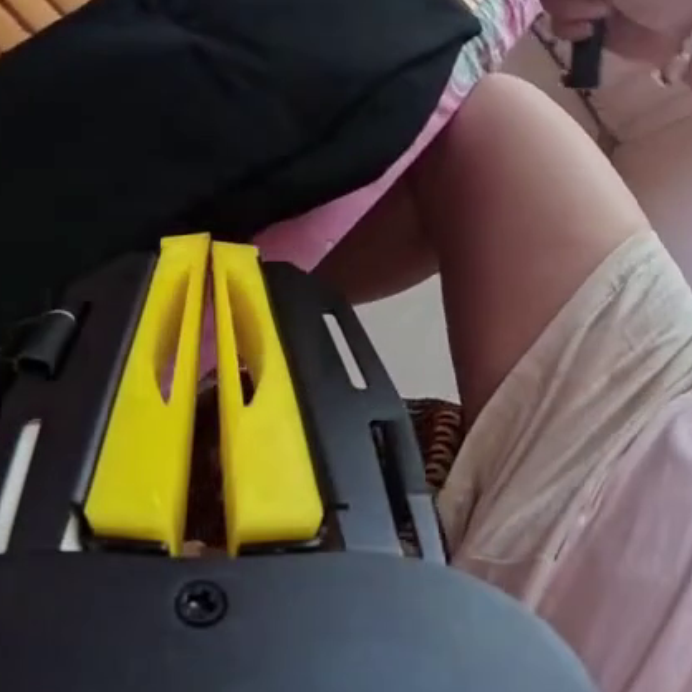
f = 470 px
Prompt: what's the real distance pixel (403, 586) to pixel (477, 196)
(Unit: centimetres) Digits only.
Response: 38.9

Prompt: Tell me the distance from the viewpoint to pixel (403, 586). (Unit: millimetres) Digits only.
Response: 59

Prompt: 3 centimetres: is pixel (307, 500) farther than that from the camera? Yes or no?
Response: yes

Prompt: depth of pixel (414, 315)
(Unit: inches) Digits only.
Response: 43.3

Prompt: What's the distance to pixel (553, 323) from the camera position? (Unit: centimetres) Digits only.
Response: 32.3

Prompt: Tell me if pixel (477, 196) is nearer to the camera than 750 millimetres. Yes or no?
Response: yes

